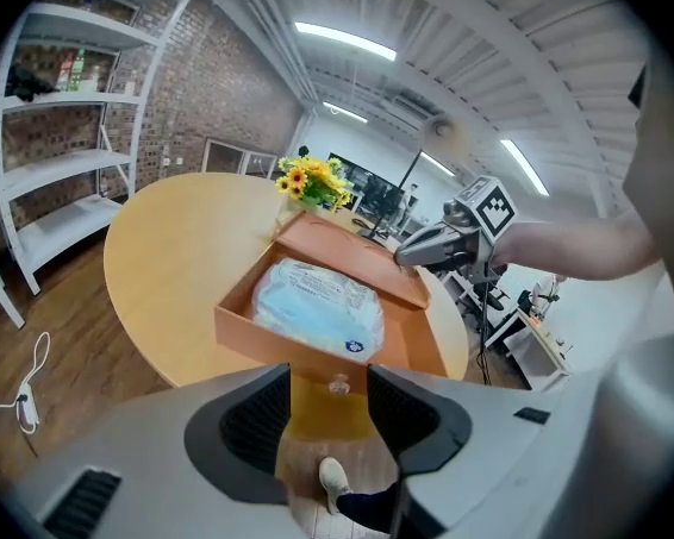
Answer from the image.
Operator: Find the distance between pixel (461, 227) and the camera. A rough figure will do.
Robot: 233 millimetres
Operator: how far between pixel (461, 227) and pixel (399, 154)
A rough figure will do.
Robot: 5797 millimetres
Operator: So which is further, pixel (316, 292) or pixel (328, 252)?
Robot: Pixel (328, 252)
Operator: Work out how far pixel (447, 126) is from the camera's viewpoint. A rough figure will do.
Robot: 348 millimetres
